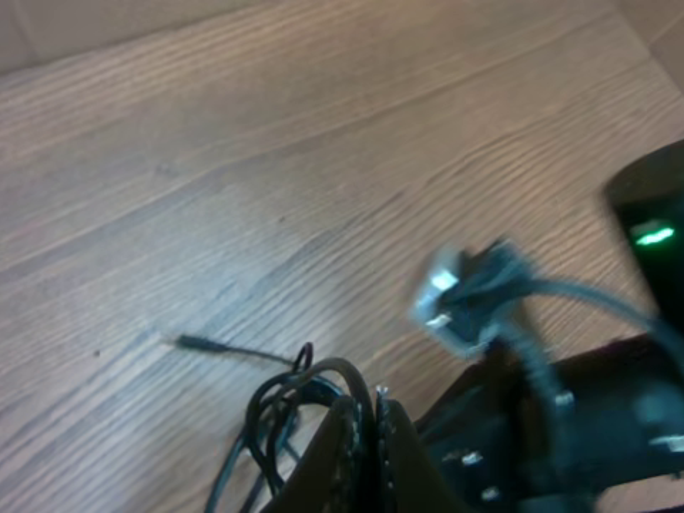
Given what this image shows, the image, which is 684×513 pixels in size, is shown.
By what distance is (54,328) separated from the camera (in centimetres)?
36.4

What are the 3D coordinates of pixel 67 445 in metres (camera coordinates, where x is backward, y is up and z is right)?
(-0.344, -0.135, -0.196)

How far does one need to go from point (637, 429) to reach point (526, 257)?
33.6 cm

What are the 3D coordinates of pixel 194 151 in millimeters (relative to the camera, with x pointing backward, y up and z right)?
(-435, 96, -134)

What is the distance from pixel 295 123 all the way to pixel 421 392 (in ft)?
0.95

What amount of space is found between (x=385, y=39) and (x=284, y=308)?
13.30 inches

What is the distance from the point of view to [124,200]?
40.7 cm

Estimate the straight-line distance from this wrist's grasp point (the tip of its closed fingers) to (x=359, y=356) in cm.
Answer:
32.3

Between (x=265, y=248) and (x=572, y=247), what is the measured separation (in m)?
0.34

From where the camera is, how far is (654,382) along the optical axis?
172 mm

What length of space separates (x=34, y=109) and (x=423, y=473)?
47.1 cm

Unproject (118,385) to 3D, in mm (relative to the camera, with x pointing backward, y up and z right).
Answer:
(-363, -98, -169)

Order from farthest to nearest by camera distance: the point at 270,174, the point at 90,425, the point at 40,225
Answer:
the point at 270,174 > the point at 40,225 > the point at 90,425

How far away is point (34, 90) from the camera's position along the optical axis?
41.8 centimetres

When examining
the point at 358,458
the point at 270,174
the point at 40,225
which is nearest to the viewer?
the point at 358,458

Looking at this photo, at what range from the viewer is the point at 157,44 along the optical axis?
0.46m

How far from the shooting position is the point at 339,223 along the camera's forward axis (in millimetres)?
448

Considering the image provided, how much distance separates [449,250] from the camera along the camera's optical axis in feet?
1.54

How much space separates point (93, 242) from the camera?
390mm

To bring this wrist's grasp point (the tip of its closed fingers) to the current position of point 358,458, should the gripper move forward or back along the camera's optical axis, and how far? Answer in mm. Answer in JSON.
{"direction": "back", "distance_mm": 18}

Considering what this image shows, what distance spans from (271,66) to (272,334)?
0.906ft

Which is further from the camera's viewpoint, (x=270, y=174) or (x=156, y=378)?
(x=270, y=174)

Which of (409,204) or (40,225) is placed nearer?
(40,225)

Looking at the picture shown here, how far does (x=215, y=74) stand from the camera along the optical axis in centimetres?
46.5

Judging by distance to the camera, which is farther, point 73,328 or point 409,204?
point 409,204

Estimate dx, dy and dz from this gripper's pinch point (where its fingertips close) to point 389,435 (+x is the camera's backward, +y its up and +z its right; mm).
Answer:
(20, 5, 2)

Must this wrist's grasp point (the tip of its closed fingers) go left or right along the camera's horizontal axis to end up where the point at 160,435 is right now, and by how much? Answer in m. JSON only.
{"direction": "left", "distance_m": 0.143}
